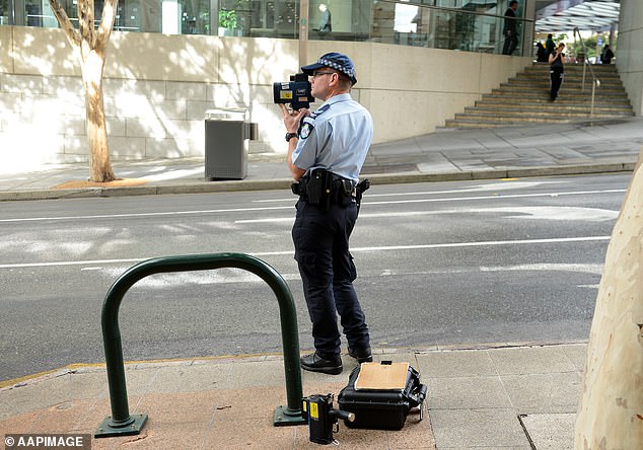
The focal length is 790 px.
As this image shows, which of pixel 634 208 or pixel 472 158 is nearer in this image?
pixel 634 208

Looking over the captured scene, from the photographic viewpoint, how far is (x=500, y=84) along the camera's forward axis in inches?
968

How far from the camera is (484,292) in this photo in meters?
7.16

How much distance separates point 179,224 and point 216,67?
32.3ft

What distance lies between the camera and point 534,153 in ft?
56.3

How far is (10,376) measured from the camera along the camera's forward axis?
5.64 metres

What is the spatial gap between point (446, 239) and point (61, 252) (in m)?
4.64

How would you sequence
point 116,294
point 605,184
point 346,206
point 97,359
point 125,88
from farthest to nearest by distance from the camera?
point 125,88
point 605,184
point 97,359
point 346,206
point 116,294

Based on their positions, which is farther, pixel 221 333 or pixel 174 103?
pixel 174 103

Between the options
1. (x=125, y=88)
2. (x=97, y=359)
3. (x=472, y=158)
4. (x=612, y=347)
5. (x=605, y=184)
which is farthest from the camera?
(x=125, y=88)

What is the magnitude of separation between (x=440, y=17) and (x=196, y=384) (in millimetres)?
19391

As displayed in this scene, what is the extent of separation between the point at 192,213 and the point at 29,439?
823 centimetres

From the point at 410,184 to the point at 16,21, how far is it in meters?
11.5

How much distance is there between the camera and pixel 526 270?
25.8 ft

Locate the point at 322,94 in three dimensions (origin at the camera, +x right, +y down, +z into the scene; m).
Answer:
(0.00, -0.84, 5.05)

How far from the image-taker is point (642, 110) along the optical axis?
22250mm

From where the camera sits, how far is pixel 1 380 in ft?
18.2

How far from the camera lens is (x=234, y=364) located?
5.25 metres

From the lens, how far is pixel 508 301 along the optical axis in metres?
6.86

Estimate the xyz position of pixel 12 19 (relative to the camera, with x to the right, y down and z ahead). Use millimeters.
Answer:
(-7875, -5237, 20094)

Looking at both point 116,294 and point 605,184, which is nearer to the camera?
point 116,294

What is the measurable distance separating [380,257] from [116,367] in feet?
15.8

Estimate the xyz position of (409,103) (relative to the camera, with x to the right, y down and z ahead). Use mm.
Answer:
(2432, -3360, 21844)
